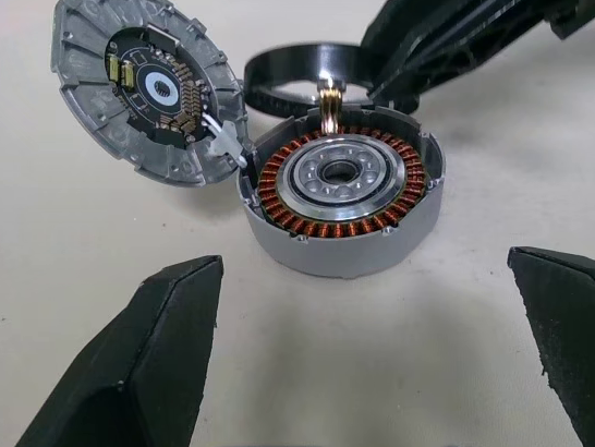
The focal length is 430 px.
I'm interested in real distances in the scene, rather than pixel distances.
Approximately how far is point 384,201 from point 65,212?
14.9 cm

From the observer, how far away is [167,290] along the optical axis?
0.257 ft

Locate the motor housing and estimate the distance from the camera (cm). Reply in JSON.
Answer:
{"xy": [341, 198], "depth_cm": 16.7}

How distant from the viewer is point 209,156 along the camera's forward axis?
17.9 centimetres

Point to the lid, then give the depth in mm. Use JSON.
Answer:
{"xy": [148, 79], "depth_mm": 162}

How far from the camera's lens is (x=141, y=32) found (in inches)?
6.24

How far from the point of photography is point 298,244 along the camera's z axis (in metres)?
0.16

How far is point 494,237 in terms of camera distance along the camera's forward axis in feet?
0.57

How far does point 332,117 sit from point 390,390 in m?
0.11

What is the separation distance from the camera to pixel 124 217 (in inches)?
7.86

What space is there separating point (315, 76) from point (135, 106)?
7.2cm

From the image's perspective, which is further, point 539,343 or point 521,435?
point 521,435

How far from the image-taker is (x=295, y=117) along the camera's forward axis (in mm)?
199

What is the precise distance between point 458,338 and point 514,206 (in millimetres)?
71

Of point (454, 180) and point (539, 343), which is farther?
point (454, 180)

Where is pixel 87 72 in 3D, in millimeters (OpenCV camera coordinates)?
(-69, -50, 143)

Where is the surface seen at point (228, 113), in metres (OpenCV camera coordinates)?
(-0.029, -0.046, 0.182)

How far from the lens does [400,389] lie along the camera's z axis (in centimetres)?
13.7

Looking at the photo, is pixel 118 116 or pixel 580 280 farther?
pixel 118 116
